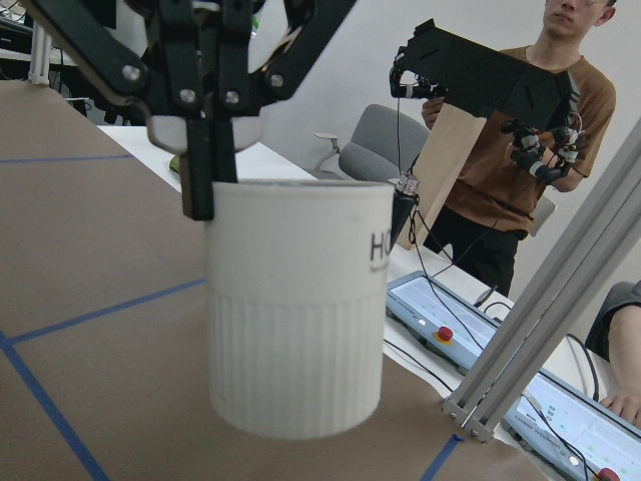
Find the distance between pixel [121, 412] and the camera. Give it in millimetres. Estimated at 460 millimetres.
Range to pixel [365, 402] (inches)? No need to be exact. 10 inches from the camera.
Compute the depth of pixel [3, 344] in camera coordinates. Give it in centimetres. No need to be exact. Maybe 48 centimetres.
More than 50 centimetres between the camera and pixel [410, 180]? yes
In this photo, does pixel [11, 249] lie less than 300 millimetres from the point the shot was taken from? no
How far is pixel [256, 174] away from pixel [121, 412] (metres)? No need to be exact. About 1.00 metres, straight-line.
